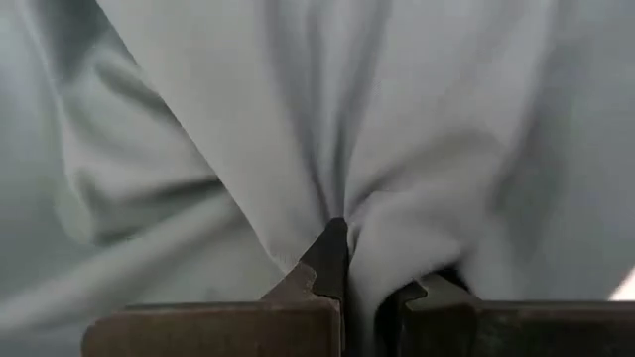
| range the spot at pixel (325,249) to the spot at pixel (198,117) (cm) | 7.0 |
| estimated depth of the spot at pixel (236,120) (cm) | 11.5 |
| the spot at pixel (423,337) depth (from camera) (cm) | 5.0 |
| nearer of the spot at pixel (325,249) and the spot at pixel (198,117) | spot at pixel (325,249) |
| farther from viewpoint the spot at pixel (224,73) vs the spot at pixel (426,326) | spot at pixel (224,73) |
| line length the spot at pixel (236,120) to the spot at pixel (426,326) (cm) | 9.2 |
